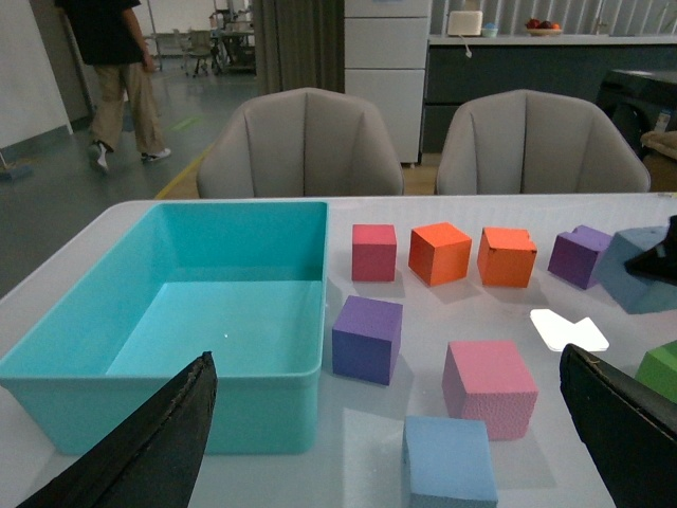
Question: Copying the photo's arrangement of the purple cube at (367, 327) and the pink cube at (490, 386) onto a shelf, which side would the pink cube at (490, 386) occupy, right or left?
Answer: right

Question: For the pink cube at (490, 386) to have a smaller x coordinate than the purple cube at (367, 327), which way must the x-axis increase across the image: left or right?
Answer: left

